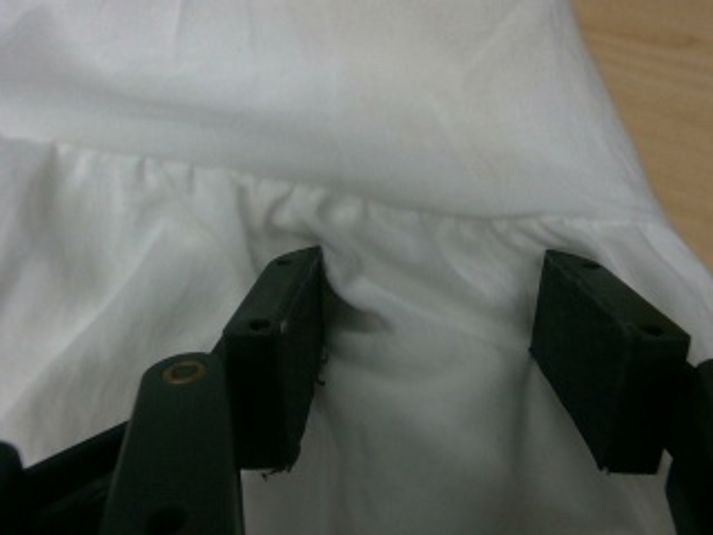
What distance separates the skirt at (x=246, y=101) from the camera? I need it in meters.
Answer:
0.149m.
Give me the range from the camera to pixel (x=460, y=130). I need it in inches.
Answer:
5.3in.
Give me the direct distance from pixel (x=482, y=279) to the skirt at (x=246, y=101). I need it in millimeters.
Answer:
92mm.
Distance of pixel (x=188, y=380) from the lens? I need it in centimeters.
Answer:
6.6cm.
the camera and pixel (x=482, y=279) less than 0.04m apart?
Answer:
No.
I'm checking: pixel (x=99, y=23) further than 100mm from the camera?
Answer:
Yes.
